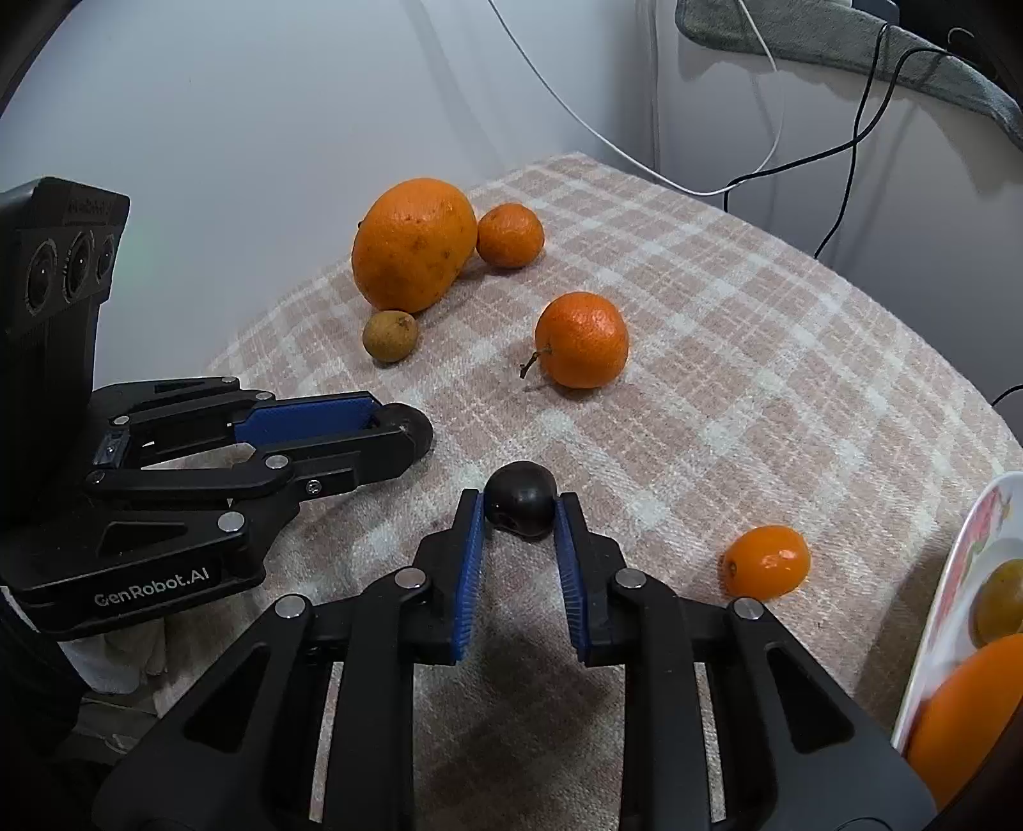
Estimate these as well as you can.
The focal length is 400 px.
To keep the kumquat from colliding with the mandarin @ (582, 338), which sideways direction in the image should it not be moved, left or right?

left

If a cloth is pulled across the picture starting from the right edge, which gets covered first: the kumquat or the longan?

the kumquat

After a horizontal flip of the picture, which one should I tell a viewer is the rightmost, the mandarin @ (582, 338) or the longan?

the longan

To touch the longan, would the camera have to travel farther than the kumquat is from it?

yes

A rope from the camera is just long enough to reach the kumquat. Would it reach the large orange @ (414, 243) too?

no

